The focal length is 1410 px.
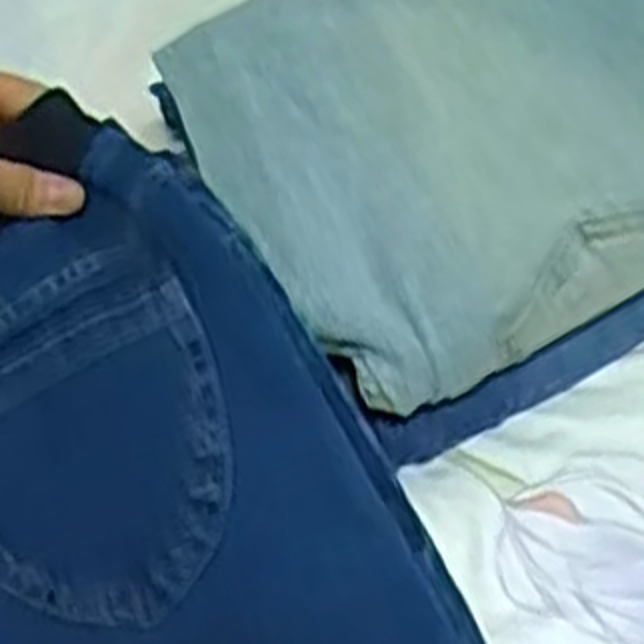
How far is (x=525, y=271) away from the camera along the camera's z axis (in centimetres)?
52.1

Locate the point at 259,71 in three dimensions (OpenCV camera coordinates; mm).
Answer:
(-24, -97, 545)

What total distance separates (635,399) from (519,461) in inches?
2.05

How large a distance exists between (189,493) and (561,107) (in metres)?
0.219

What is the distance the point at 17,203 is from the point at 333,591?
0.199 m

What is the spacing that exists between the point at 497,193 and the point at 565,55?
0.083m

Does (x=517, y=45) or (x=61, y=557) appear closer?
(x=61, y=557)

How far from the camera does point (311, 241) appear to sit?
512 millimetres

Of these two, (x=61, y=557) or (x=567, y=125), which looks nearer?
(x=61, y=557)

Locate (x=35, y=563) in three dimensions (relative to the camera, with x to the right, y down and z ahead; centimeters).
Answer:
(-10.3, 8.6, 49.9)

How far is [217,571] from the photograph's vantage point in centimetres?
49.0

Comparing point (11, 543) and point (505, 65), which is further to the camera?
point (505, 65)

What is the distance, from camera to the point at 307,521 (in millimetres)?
480

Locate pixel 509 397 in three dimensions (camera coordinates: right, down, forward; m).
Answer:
(0.072, 0.029, 0.542)

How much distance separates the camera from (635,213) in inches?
21.24

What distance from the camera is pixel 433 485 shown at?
532 mm

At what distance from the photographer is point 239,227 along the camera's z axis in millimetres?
512

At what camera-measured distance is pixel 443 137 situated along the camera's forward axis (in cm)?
56.0

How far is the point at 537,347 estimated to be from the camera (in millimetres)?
531

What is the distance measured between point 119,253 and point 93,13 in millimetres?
243

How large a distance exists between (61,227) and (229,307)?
91 mm
